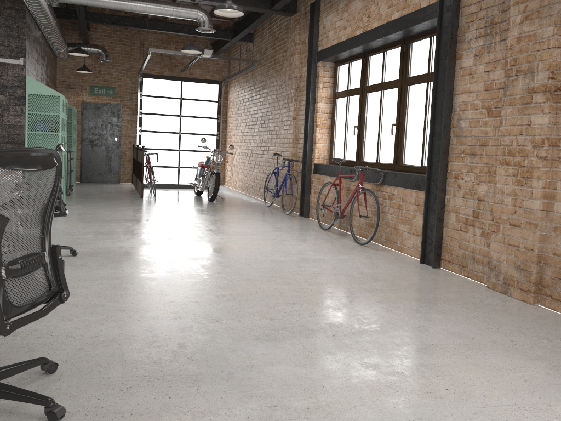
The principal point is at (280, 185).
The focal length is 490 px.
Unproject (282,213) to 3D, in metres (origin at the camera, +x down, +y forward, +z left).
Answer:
(0.48, 8.52, -0.03)

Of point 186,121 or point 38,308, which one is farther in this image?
point 186,121

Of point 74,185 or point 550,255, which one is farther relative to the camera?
point 74,185

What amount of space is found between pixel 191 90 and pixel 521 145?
10824mm

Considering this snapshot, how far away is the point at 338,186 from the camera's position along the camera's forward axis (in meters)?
6.64

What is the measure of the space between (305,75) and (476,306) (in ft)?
18.2

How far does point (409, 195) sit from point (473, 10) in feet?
6.57

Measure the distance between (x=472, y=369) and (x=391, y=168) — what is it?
388cm

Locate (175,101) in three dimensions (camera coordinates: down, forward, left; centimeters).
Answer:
(-232, 1340, 291)

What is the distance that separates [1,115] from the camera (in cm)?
760

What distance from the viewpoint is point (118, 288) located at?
372cm

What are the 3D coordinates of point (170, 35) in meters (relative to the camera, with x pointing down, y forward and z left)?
(-4.09, 13.19, 3.00)

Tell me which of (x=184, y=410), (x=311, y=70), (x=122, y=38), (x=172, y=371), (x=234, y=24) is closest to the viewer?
(x=184, y=410)

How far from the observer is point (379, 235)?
6.04 meters

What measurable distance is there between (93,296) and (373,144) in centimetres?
439

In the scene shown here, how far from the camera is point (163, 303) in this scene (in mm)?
3413

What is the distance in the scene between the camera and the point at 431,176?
197 inches

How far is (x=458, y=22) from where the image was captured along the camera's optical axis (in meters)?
4.74

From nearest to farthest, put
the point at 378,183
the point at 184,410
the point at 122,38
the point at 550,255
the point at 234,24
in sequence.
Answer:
the point at 184,410 < the point at 550,255 < the point at 378,183 < the point at 234,24 < the point at 122,38

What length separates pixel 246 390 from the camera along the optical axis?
226cm

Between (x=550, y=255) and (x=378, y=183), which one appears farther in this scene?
(x=378, y=183)

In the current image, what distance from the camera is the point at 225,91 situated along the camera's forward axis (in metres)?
13.8

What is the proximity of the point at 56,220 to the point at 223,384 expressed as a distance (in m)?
5.24
